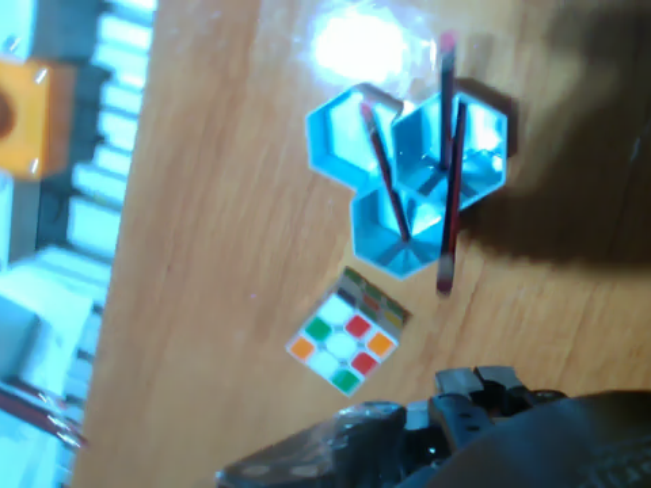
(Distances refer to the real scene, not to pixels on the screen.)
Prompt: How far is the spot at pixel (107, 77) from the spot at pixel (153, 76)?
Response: I get 3.4 centimetres.

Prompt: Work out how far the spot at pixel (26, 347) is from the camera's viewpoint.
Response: It's 51.8 centimetres away.

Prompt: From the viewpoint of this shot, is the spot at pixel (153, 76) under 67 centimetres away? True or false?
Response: True.

